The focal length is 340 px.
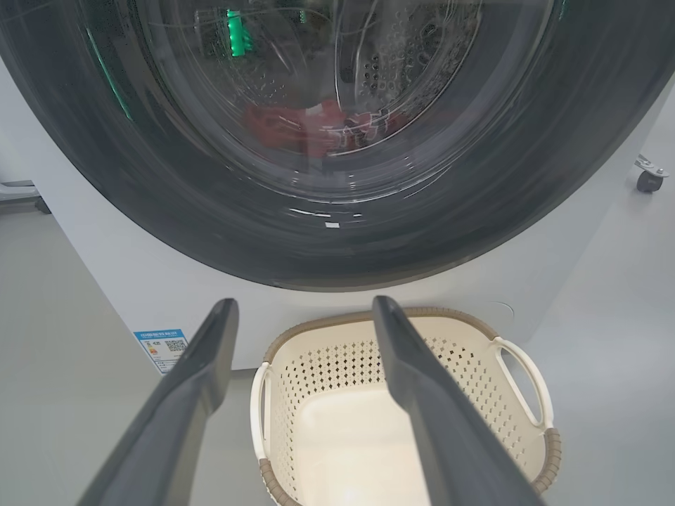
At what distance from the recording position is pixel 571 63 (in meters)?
0.259

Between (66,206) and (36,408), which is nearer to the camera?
(66,206)

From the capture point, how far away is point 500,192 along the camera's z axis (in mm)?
308

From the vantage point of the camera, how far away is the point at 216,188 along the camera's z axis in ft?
0.937

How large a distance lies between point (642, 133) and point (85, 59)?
0.466 metres

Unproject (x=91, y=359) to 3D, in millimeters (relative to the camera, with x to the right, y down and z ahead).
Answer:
(-413, 180, 518)

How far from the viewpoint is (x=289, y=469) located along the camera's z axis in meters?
0.364

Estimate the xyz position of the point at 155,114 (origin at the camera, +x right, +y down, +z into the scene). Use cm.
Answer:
(-14.2, -10.9, 25.6)

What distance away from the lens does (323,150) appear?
0.377 metres

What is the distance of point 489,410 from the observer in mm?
403

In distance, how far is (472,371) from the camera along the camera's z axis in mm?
432

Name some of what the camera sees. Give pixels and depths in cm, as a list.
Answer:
- washing machine door (131, 182): 25.5 cm
- clothes (300, 129): 36.3 cm

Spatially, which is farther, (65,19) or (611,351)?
(611,351)

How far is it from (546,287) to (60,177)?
1.798 ft

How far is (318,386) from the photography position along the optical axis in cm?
46.7

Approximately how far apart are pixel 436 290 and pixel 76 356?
585mm

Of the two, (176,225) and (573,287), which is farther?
(573,287)

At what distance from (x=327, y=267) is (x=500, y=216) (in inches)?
6.26
